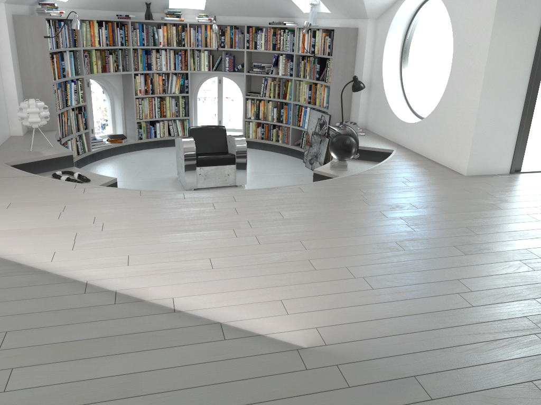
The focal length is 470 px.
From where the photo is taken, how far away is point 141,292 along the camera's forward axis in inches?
95.9

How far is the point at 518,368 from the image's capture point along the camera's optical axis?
6.51 ft

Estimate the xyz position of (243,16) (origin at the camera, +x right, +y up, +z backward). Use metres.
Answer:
(-0.45, 2.89, -7.82)

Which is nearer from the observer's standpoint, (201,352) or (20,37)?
(201,352)

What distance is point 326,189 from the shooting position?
412cm

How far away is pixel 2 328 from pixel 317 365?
142cm

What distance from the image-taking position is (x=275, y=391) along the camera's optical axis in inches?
71.3

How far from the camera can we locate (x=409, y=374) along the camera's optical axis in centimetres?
193

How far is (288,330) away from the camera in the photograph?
7.14 ft

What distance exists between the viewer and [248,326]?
2.19 m

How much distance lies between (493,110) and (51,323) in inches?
163

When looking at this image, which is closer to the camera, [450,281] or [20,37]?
[450,281]

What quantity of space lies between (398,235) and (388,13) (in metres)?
3.77

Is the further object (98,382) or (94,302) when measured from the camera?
(94,302)

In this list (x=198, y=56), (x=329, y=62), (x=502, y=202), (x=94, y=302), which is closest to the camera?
(x=94, y=302)

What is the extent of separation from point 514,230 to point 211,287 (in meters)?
2.28

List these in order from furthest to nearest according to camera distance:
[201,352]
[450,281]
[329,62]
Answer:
[329,62] → [450,281] → [201,352]

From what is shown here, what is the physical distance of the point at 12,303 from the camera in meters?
2.30

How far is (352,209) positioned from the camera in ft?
12.1

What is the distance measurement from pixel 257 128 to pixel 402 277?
569cm

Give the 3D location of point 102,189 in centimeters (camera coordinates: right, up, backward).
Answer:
(-140, 0, -391)

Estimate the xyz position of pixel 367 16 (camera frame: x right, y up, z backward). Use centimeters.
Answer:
(126, 225, -609)

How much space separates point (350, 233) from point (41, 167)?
333 cm
